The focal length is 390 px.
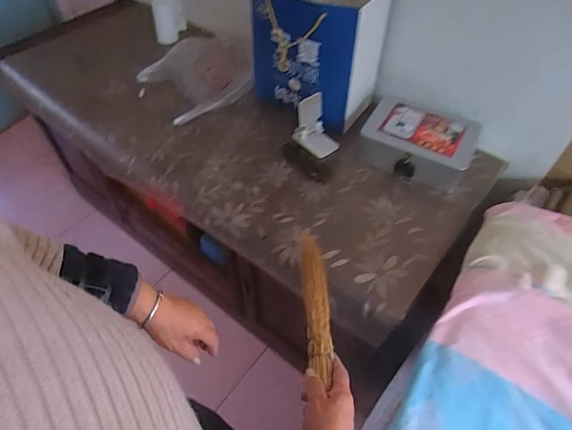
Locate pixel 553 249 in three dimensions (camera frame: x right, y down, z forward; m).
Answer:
(0.482, 0.062, 0.702)

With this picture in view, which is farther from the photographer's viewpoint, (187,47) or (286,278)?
(187,47)

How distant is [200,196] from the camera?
881mm

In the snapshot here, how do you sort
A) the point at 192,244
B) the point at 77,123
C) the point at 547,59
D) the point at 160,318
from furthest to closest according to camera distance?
the point at 192,244, the point at 77,123, the point at 547,59, the point at 160,318

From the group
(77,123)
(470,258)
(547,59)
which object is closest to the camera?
(470,258)

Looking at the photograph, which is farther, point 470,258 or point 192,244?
point 192,244

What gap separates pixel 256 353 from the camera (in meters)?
1.319

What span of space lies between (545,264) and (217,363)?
3.397 feet

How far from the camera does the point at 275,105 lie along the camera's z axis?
3.449 feet

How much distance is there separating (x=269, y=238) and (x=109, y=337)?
1.854 ft

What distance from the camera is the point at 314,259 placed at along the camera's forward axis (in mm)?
686

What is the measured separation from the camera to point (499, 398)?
22.50 inches

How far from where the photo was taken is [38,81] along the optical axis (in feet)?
4.109

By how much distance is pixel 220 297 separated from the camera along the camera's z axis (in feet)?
4.421

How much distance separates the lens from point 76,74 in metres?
1.263

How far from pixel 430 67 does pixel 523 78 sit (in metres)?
0.203

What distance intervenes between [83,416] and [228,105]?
0.972m

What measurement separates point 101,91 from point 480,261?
1.148 metres

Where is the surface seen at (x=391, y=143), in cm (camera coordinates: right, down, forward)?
(23.6, -16.0, 87.5)

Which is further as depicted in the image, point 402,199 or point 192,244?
point 192,244

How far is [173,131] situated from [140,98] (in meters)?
0.195

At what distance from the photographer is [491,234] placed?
0.749m

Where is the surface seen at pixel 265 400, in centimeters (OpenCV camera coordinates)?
(-6.5, 57.9, 121.9)
